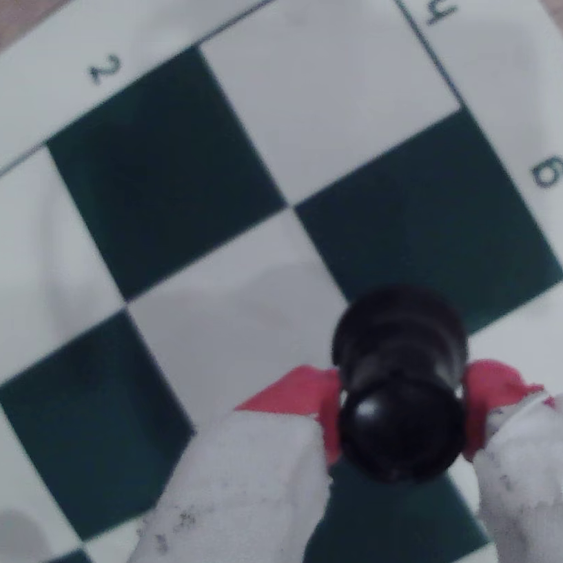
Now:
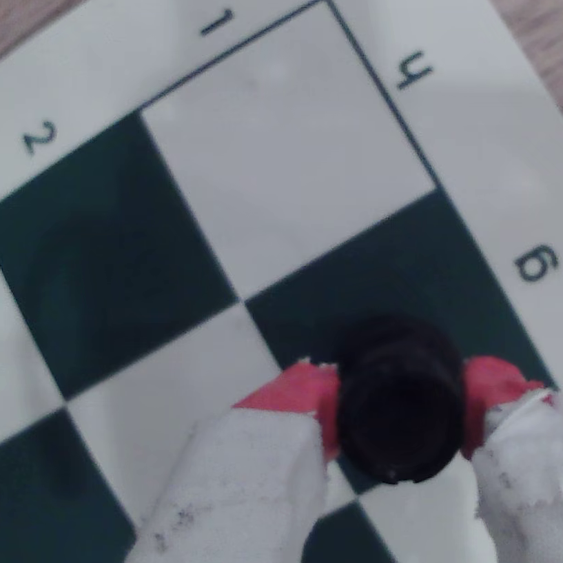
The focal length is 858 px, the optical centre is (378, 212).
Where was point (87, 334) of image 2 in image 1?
[147, 243]
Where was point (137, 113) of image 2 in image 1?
[196, 46]
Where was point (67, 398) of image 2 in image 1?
[127, 300]
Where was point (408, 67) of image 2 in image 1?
[435, 7]
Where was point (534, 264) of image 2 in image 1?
[547, 172]
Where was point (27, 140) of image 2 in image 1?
[93, 71]
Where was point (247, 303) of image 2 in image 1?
[295, 208]
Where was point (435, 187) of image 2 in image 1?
[460, 106]
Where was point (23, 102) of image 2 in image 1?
[89, 39]
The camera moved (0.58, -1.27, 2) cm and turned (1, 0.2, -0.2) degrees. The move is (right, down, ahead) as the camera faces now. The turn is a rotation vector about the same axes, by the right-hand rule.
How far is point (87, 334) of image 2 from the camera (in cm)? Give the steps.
In image 1: (147, 243)
Lens distortion: too large to triangulate
Estimated depth ≈ 13.9 cm
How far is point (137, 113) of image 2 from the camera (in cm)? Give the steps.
In image 1: (196, 46)
Lens distortion: too large to triangulate
Estimated depth ≈ 14.2 cm
